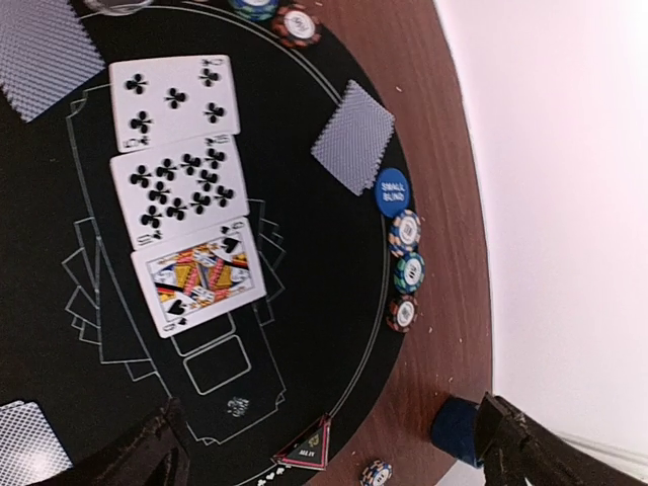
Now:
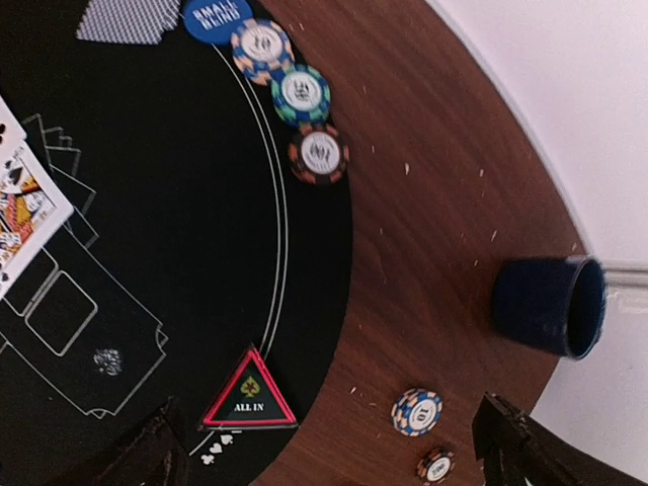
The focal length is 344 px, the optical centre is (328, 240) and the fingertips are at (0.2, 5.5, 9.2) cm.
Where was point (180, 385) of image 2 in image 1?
[273, 431]
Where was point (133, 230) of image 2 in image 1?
[297, 325]
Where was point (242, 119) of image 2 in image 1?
[376, 276]
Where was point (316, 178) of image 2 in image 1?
[398, 328]
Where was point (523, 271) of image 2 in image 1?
[461, 407]
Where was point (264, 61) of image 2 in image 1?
[405, 244]
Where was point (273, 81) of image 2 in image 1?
[402, 259]
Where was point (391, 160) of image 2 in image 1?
[426, 323]
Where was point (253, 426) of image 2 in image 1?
[301, 465]
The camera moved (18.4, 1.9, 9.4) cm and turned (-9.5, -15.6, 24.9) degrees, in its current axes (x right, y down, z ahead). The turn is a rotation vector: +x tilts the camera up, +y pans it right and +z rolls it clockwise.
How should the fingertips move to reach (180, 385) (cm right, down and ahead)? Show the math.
Same point in image 1: (273, 431)
Lens distortion: too large to triangulate
Depth by eye ≈ 18.9 cm
Right of the camera ≈ -9.3 cm
Down from the camera ≈ 9.1 cm
Offset = (right, down, depth) - fingertips = (-9.3, 9.1, 18.9) - (0.2, 5.5, 9.2) = (-9.5, 3.6, 9.7) cm
Between the fingers? no
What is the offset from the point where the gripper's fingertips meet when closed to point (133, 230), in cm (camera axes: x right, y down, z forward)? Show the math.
Same point in image 1: (297, 325)
Lens distortion: too large to triangulate
Depth by eye ≈ 18.0 cm
Right of the camera ≈ -11.5 cm
Down from the camera ≈ -0.6 cm
Offset = (right, down, depth) - fingertips = (-11.5, -0.6, 18.0) - (0.2, 5.5, 9.2) = (-11.7, -6.1, 8.8) cm
Between the fingers? no
